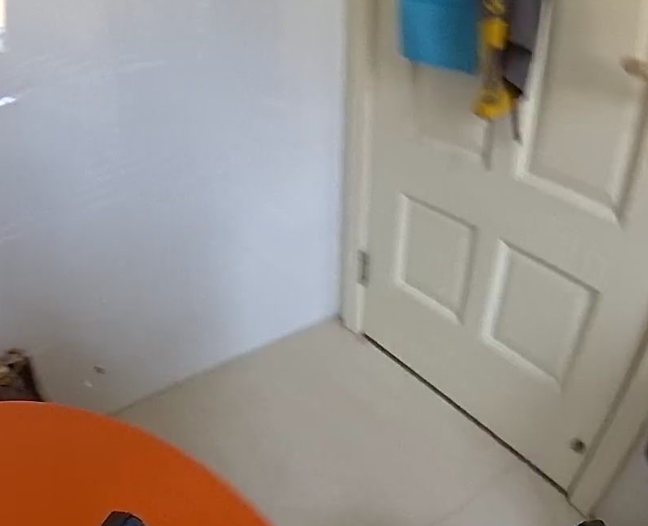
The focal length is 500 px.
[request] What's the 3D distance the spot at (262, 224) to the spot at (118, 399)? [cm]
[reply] 54.9
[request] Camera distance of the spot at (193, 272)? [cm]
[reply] 106.8
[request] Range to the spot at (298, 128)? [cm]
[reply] 101.5
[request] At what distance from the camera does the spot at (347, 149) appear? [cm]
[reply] 108.5
